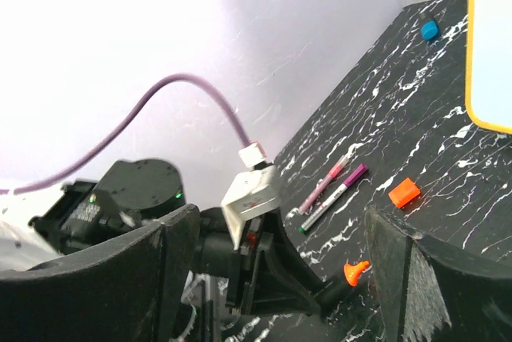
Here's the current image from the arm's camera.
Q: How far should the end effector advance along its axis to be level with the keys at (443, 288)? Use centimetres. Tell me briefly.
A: I can't see the keys here.
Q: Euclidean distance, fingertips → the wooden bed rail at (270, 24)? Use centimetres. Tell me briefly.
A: I can't find the wooden bed rail in this picture.
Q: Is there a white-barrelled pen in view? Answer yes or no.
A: yes
